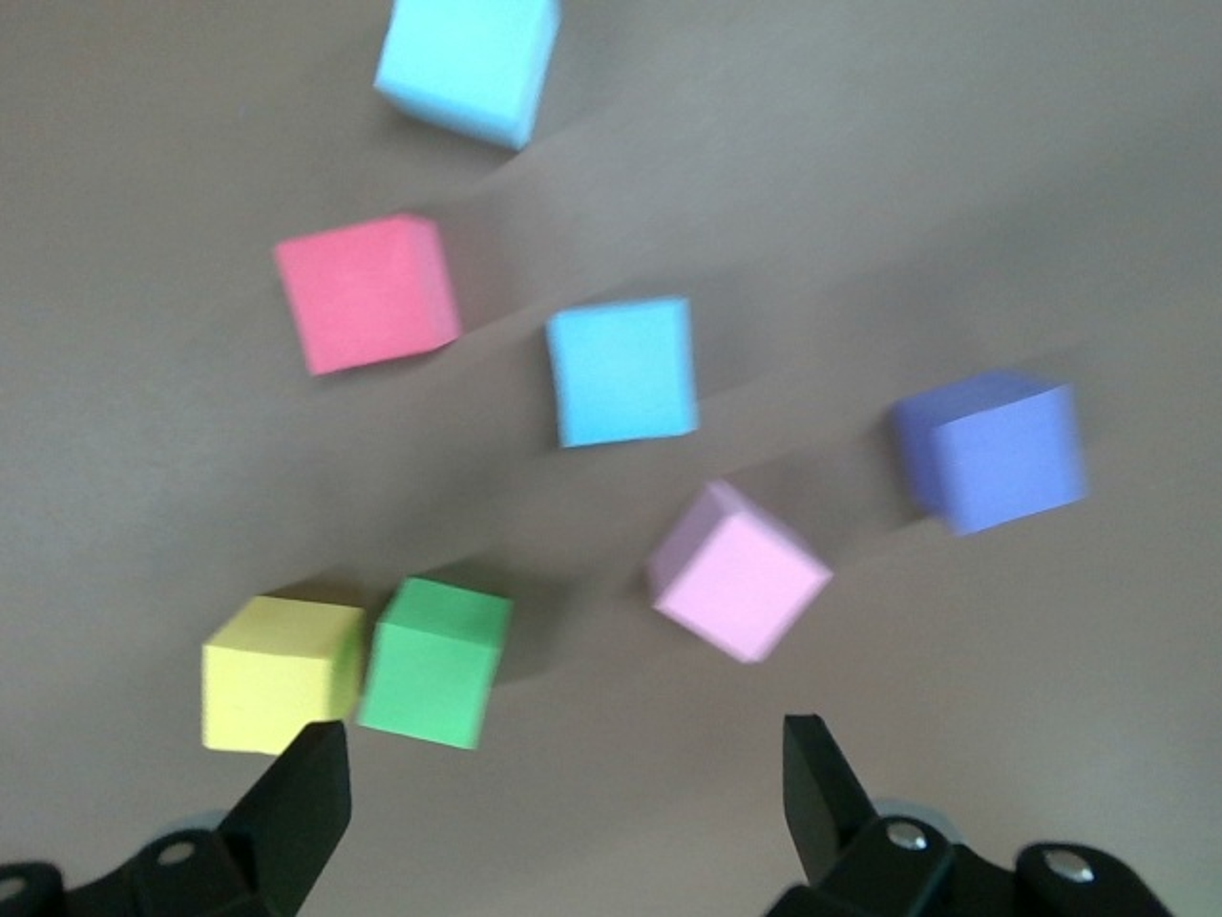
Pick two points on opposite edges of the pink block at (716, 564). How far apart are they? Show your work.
Physical size ≈ 8.1 cm
Opposite edges: (672, 530), (792, 621)
Apparent size = √((792 - 672)² + (621 - 530)²) = 151 px
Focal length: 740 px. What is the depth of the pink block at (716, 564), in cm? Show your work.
Depth = focal length · physical size / apparent size = 740 · 8.1 / 151 = 39.7 cm
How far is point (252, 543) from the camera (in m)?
0.419
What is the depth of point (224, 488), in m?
0.410
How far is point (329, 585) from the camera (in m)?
0.427
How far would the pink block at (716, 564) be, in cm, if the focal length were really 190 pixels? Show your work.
Depth = focal length · physical size / apparent size = 190 · 8.1 / 151 = 10.2 cm
